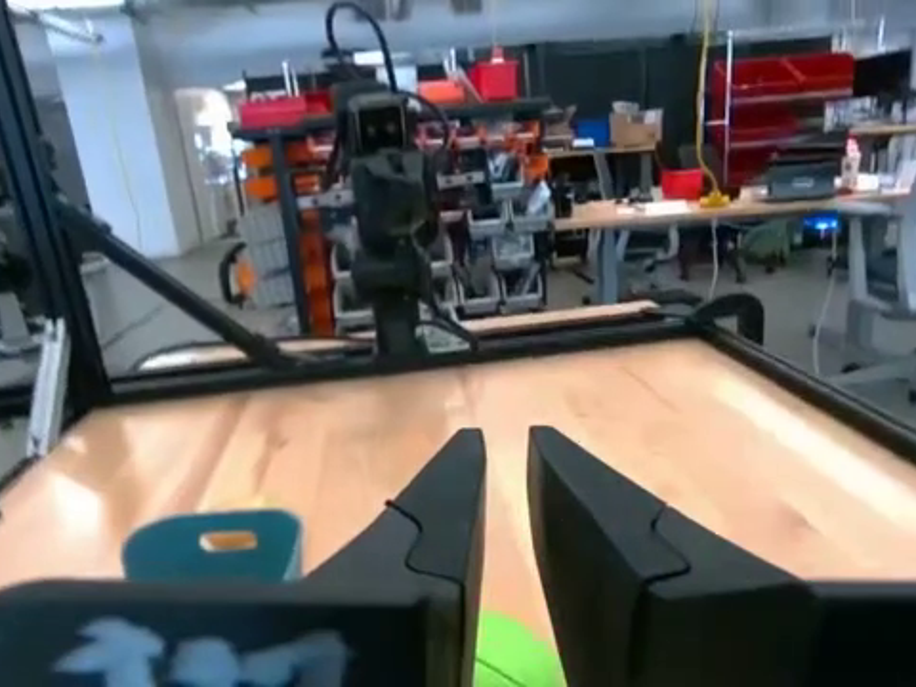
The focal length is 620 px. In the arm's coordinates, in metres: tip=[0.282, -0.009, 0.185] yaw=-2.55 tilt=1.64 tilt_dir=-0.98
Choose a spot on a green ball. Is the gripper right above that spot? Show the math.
Green ball: at (514, 657)
Going straight down, the gripper lands: below the picture
Offset right in the picture ≈ 0.004 m
Offset up in the picture ≈ 0.112 m
Picture right, in the arm's axes = (cos(yaw), sin(yaw)) = (cos(-2.55), sin(-2.55)) = (-0.830, -0.558)
Picture up, in the arm's axes = (-sin(yaw), cos(yaw)) = (0.558, -0.830)
Move = offset right × picture right + offset up × picture up = 0.004 × (-0.830, -0.558) + 0.112 × (0.558, -0.830) = (0.059, -0.095) m
Target = tip + move = (0.282, -0.009) + (0.059, -0.095) = (0.341, -0.104) m
Length of the move = √(0.059² + (-0.095)²) = 0.112 m
Lined up (within 0.02 m)? 0.112 ≥ 0.02, so no
